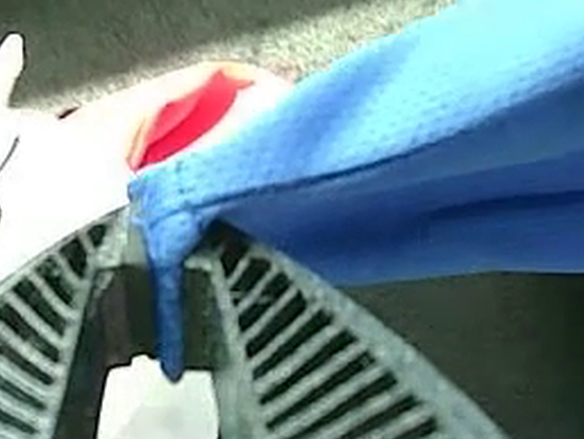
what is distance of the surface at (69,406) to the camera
About 105 mm.
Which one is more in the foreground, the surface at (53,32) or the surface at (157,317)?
The surface at (157,317) is in front.
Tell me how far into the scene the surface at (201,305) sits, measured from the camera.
Around 126 mm.
